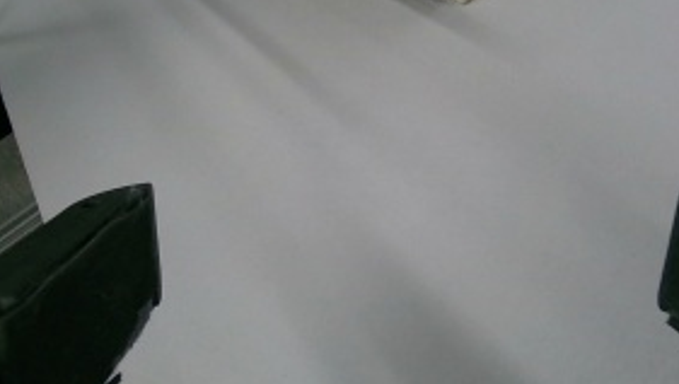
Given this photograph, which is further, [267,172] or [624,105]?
[267,172]

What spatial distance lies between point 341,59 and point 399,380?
15.1 centimetres

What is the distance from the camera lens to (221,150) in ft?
0.800

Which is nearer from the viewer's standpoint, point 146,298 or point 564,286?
point 146,298

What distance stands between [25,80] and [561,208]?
33.5 centimetres

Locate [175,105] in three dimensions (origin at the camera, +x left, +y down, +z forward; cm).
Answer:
(8.5, -4.6, 27.4)

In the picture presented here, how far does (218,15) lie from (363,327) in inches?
8.44

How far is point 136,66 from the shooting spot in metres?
0.307

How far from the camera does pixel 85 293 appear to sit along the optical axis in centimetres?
6.9

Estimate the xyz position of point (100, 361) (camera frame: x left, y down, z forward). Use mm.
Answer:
(32, 23, 73)

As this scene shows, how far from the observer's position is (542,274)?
164 millimetres

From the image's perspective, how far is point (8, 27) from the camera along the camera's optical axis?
394mm

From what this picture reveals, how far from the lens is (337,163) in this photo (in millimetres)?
217

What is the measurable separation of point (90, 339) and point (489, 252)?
0.132m

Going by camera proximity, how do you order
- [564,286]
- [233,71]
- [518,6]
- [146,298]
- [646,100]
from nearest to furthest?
[146,298], [564,286], [646,100], [518,6], [233,71]

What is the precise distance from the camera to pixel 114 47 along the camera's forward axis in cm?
32.7

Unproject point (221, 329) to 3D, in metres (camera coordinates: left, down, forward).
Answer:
(0.042, 0.049, 0.193)

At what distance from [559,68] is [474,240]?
0.269 ft

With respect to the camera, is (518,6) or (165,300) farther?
(518,6)

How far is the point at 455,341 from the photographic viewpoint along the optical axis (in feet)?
0.533

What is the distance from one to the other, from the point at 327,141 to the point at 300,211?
0.035m

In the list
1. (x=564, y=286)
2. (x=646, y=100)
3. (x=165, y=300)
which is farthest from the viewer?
(x=165, y=300)

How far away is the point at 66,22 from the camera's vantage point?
0.367 metres
